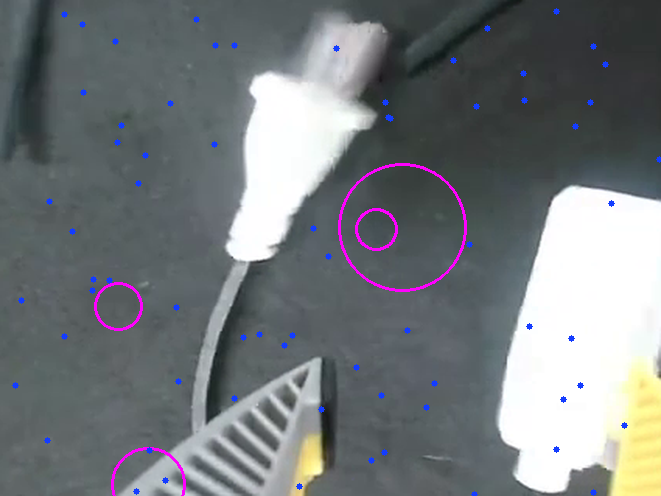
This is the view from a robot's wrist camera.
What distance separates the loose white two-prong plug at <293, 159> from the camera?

About 147 millimeters from the camera.

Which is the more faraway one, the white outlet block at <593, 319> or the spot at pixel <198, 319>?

The spot at pixel <198, 319> lies farther out.

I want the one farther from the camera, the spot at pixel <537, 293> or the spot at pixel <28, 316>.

That's the spot at pixel <28, 316>.

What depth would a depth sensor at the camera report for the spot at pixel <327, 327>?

Its depth is about 162 millimeters.

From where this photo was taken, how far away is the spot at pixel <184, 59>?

I'd estimate 156 millimeters.

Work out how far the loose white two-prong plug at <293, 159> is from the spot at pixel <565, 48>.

That's roughly 59 millimeters.

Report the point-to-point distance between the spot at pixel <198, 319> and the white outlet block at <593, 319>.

Close to 88 millimeters.

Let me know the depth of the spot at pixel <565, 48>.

It's 142 millimeters away.

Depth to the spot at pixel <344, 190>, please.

Maybe 155 millimeters.

